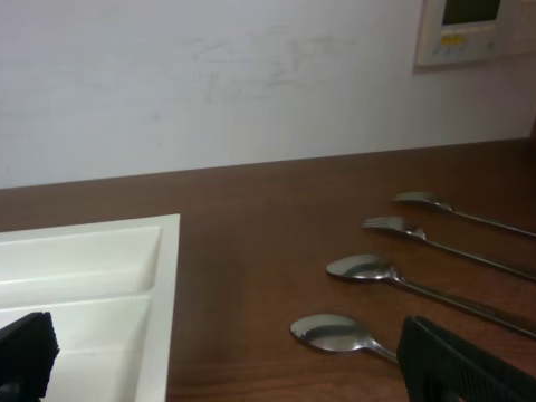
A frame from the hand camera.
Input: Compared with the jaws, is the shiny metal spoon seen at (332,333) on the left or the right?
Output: Pretty sure it's right.
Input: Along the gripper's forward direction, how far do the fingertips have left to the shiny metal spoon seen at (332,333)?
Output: About 161 millimeters.
